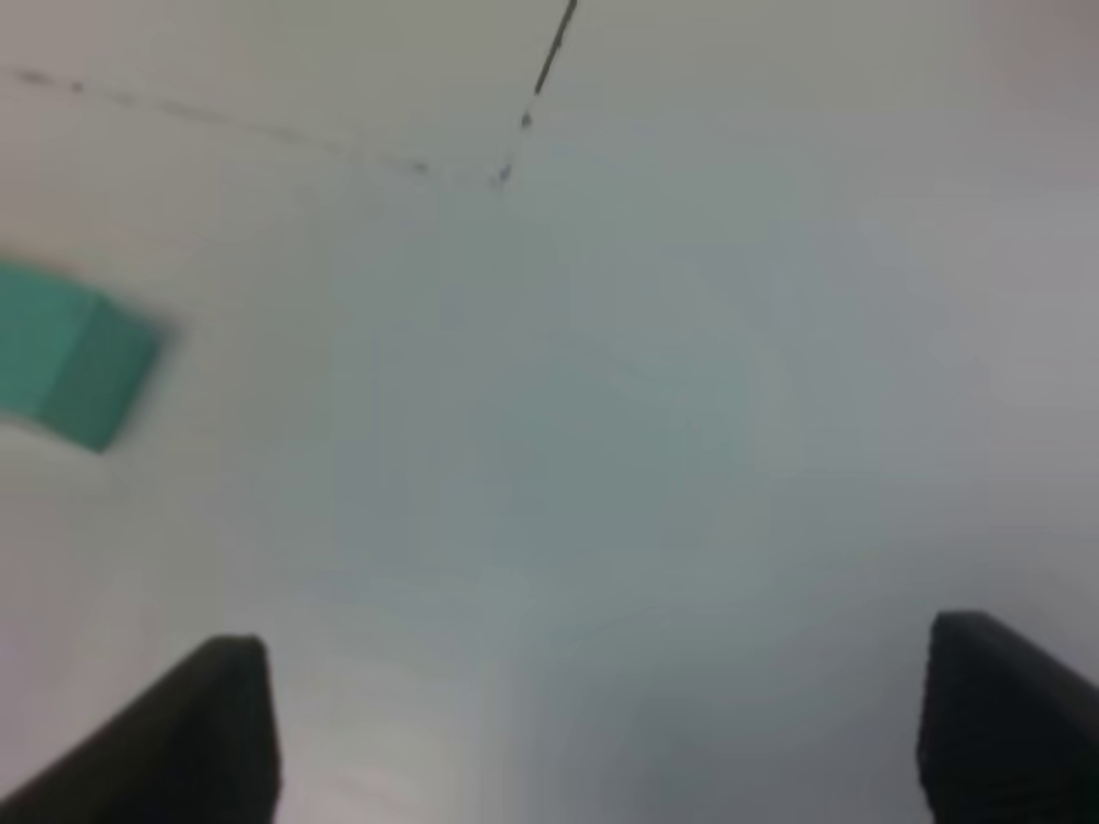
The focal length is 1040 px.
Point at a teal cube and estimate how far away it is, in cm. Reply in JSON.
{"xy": [74, 359], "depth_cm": 28.8}
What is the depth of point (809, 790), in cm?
26.9
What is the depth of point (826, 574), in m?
0.287
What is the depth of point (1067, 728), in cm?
9.0
